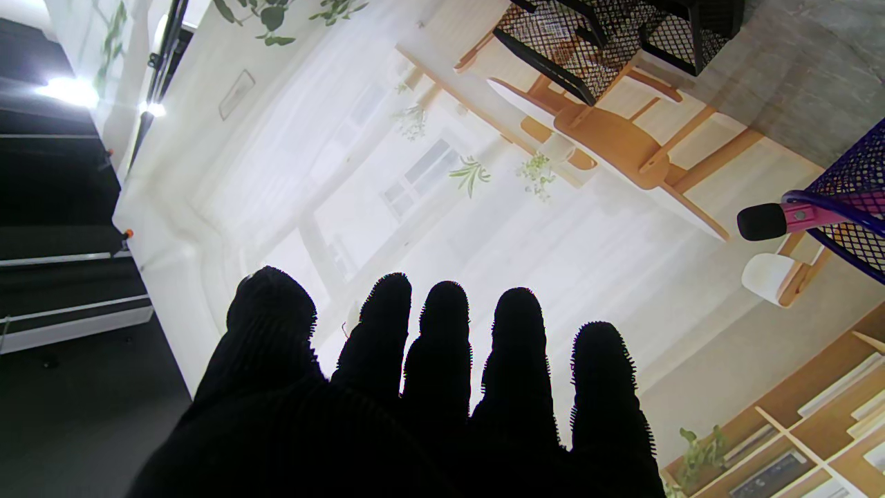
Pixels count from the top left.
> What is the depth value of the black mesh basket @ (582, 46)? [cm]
29.0
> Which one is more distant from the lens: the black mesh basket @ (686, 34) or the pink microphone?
black mesh basket
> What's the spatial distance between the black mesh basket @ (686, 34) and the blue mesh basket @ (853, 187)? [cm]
16.9
